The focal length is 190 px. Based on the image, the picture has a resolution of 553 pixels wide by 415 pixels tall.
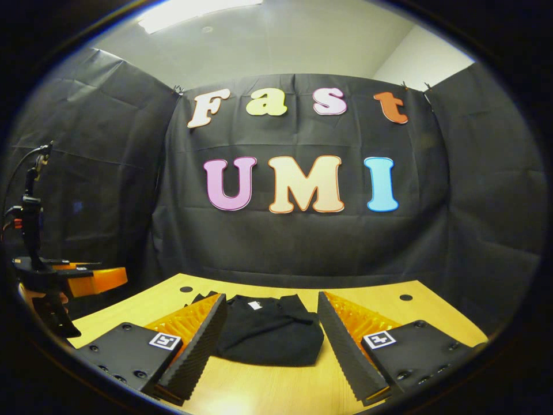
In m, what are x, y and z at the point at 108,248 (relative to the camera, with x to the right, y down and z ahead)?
(-0.767, 0.185, 0.589)

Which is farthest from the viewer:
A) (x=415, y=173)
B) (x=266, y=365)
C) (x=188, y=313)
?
(x=415, y=173)

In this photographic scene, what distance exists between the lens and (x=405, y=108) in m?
0.828

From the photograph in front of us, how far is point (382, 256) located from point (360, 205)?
1.027 ft

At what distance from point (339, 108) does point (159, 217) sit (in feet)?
4.087

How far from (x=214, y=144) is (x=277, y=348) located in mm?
1011

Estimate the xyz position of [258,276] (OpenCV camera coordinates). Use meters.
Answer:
(-0.089, 0.394, 0.895)

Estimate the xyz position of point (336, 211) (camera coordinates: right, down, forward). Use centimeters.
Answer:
(28.7, 1.5, 87.3)

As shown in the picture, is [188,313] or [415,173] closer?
[188,313]

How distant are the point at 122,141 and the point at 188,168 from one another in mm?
427

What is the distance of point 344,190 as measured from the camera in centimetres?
87.5

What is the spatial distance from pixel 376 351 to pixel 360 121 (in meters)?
1.131

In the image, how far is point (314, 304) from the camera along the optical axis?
0.537 meters

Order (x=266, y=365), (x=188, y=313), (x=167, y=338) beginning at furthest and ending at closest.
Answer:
(x=266, y=365), (x=188, y=313), (x=167, y=338)

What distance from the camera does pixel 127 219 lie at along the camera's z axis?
742 mm

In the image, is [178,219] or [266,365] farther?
[178,219]

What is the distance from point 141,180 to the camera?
0.851 m

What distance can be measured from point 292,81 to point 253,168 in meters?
0.681

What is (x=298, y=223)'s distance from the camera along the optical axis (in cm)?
89.0

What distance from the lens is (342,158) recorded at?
35.20 inches

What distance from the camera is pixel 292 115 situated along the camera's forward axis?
91.9 centimetres

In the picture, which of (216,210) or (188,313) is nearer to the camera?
(188,313)

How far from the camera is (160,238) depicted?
37.29 inches
